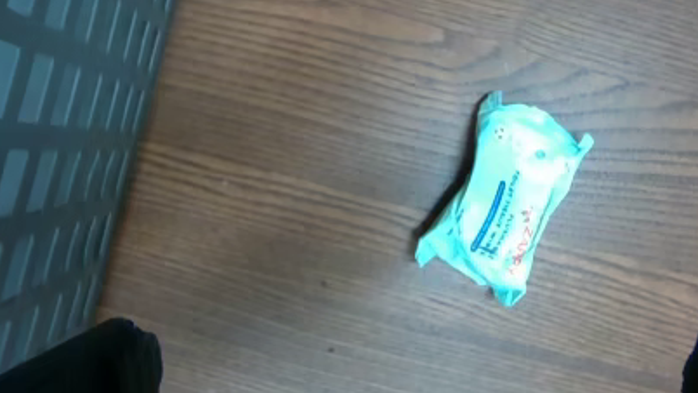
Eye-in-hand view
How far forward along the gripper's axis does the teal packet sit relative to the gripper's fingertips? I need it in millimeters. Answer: 224
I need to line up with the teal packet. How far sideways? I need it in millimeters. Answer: 40 right
